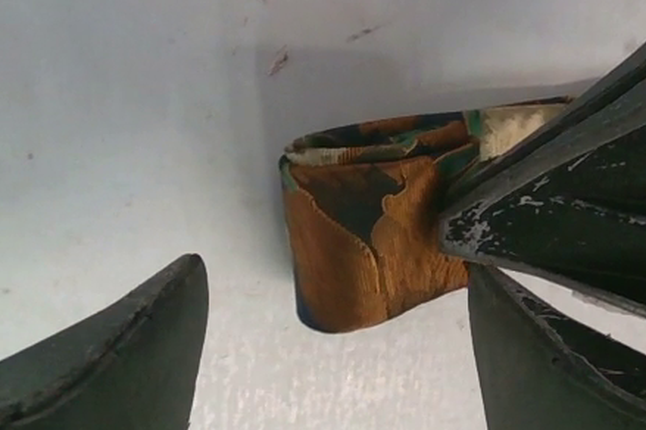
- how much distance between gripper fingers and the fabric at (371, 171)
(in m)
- 0.032 m
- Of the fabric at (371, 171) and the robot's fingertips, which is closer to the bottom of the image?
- the robot's fingertips
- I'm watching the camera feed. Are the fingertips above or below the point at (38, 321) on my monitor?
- above
